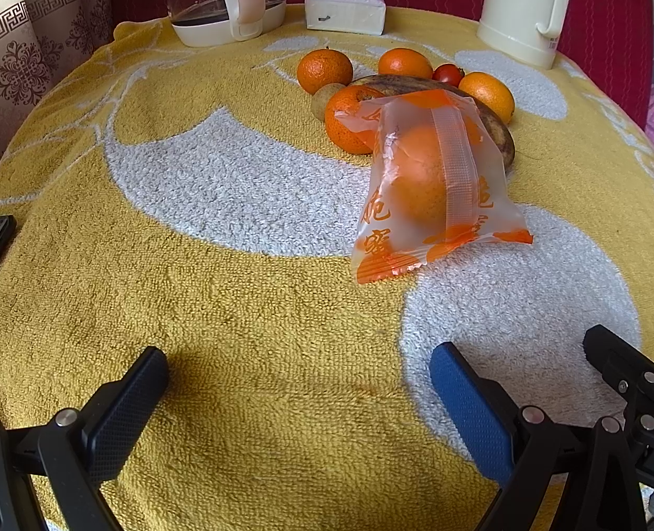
Input: For this image, determine the depth of the surface at (548, 305).
A) 4.9 inches
B) 2.5 inches
Output: A) 4.9 inches
Input: For this image, determine the depth of the surface at (352, 136).
A) 4.2 inches
B) 6.2 inches
C) 9.0 inches
Output: B) 6.2 inches
Input: For this image, determine the depth of the surface at (390, 64).
A) 13.5 inches
B) 7.9 inches
Output: B) 7.9 inches
Input: For this image, determine the depth of the surface at (175, 441).
A) 3.6 inches
B) 2.3 inches
Output: A) 3.6 inches
Input: For this image, determine the depth of the surface at (352, 316).
A) 4.8 inches
B) 1.0 inches
C) 1.6 inches
D) 2.8 inches
Output: A) 4.8 inches
Input: For this image, determine the depth of the surface at (240, 161).
A) 26.5 inches
B) 13.3 inches
C) 6.7 inches
Output: C) 6.7 inches
Input: Not the pixel distance, the real one: how far is the surface at (175, 441) from the surface at (352, 136)?
A) 11.6 inches
B) 6.2 inches
C) 3.3 inches
D) 21.7 inches
Output: B) 6.2 inches
Input: Camera distance of the surface at (66, 116)?
A) 23.2 inches
B) 16.5 inches
C) 8.3 inches
D) 11.7 inches
Output: C) 8.3 inches
